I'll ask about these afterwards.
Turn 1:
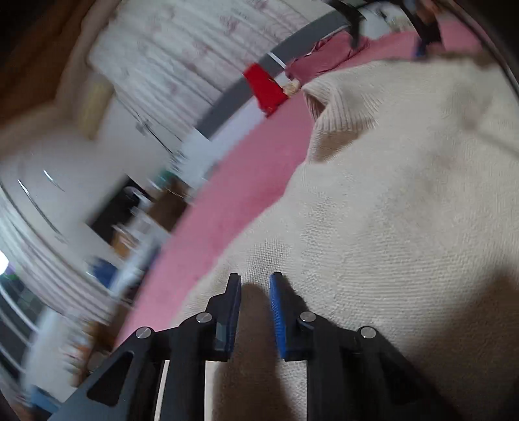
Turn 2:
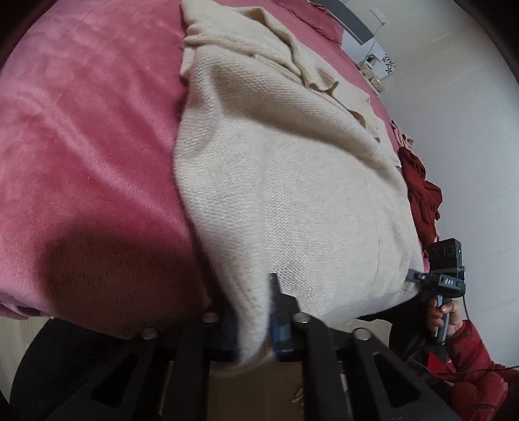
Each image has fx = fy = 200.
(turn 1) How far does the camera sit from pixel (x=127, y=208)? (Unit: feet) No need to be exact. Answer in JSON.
{"result_ft": 6}
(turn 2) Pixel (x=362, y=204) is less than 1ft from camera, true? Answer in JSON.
{"result": true}
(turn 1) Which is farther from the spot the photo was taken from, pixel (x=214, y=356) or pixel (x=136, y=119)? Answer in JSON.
{"result": "pixel (x=136, y=119)"}
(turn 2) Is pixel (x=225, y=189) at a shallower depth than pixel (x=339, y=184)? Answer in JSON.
{"result": true}
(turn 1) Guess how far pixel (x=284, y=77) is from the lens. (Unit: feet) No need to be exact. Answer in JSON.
{"result_ft": 4}
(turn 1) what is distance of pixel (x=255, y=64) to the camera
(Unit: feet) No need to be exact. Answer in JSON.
{"result_ft": 4}
